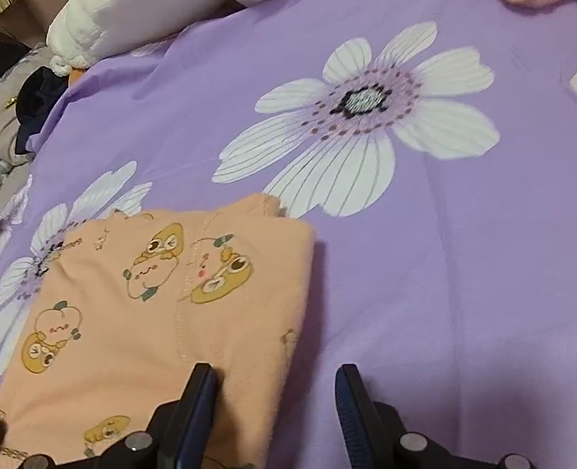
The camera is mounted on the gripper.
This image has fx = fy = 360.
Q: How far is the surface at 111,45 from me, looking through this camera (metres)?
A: ~0.442 metres
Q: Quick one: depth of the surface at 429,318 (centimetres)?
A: ~14.2 centimetres
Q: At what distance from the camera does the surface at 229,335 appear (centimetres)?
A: ~13.6 centimetres
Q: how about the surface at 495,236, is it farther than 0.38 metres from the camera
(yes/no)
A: no
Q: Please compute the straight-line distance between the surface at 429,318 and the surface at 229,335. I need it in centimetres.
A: ~8.5 centimetres
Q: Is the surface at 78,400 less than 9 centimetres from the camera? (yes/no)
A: no
